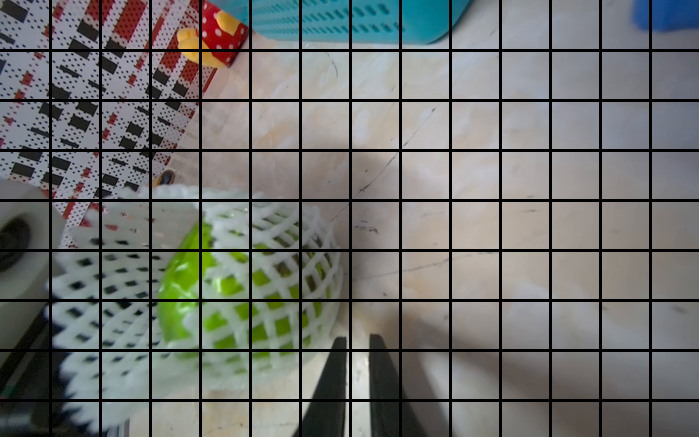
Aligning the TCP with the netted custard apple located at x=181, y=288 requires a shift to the left.
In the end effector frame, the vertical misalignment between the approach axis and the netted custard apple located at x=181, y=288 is 2.7 centimetres up.
